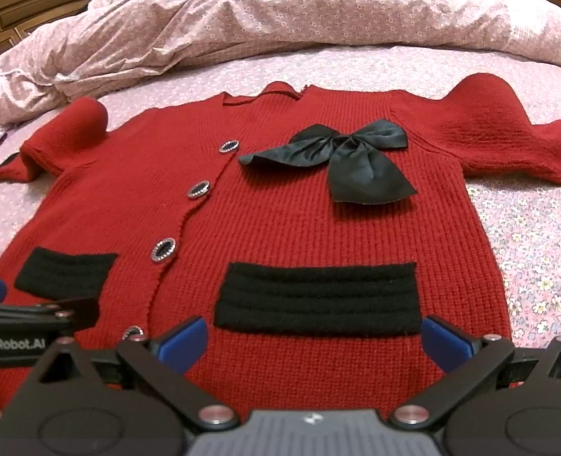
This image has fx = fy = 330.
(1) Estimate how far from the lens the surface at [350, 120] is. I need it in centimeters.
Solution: 35cm
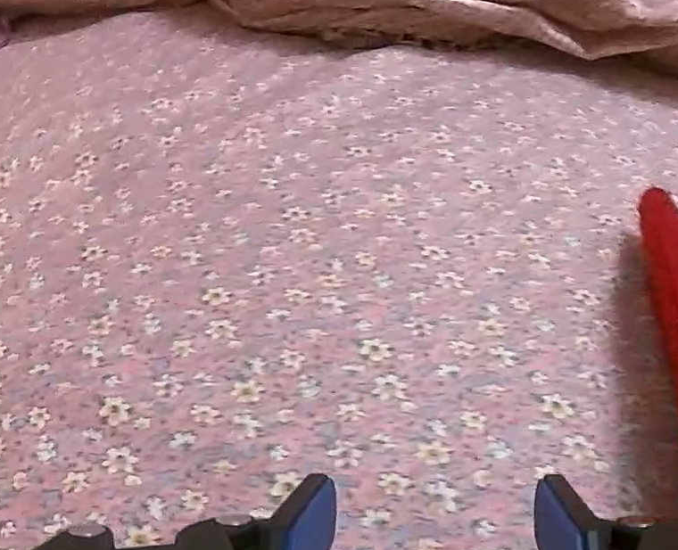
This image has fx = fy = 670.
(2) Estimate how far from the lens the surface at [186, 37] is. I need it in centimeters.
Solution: 51cm
